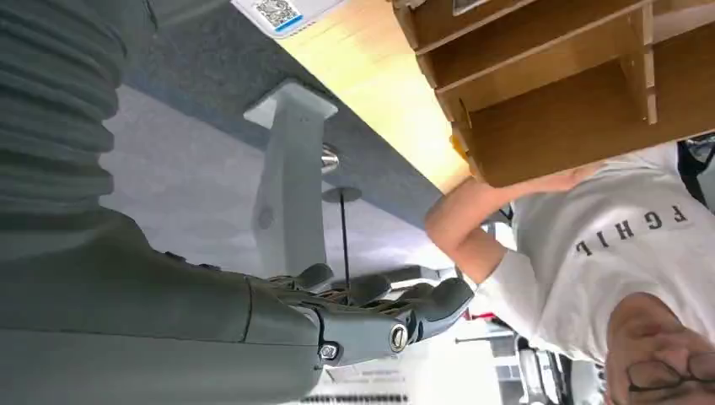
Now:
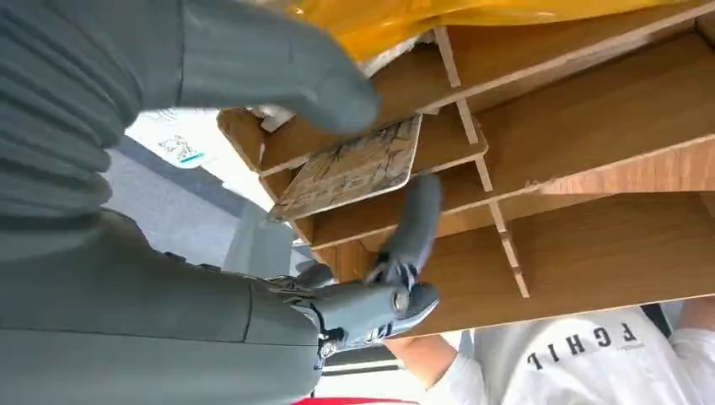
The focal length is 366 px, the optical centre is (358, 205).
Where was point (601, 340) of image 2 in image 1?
[652, 223]
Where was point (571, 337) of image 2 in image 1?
[620, 223]
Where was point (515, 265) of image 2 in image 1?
[651, 85]
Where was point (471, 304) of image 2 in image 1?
[589, 140]
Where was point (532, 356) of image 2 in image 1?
[581, 244]
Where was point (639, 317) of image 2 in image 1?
[688, 199]
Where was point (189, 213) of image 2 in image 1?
[214, 150]
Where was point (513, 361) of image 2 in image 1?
[562, 251]
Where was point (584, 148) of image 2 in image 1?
out of view
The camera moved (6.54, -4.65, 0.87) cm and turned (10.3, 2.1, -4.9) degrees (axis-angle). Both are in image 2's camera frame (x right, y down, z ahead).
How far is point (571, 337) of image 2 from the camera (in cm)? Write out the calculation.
Match in image 1: (620, 223)
Lens distortion: small
Corrected for the turn = (620, 223) rotated by (-10.3, -2.1, 4.9) degrees = (603, 311)
Parallax in x = 603 − 571 = 32 px
Pixels from centre = 603 − 358 = 245 px
Depth = (focal length × move right − pixels from centre × move ahead) / parallax = (366 × 6.54 − 245 × 0.87) / 32 = (2393.64 − 213.15) / 32 = 2180.49 / 32 = 68.1 cm
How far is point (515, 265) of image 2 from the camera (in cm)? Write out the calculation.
Match in image 1: (651, 85)
Lens distortion: small
Corrected for the turn = (651, 85) rotated by (-10.3, -2.1, 4.9) degrees = (626, 180)
Parallax in x = 626 − 515 = 111 px
Pixels from centre = 626 − 358 = 268 px
Depth = (focal length × move right − pixels from centre × move ahead) / parallax = (366 × 6.54 − 268 × 0.87) / 111 = (2393.64 − 233.16) / 111 = 2160.48 / 111 = 19.5 cm
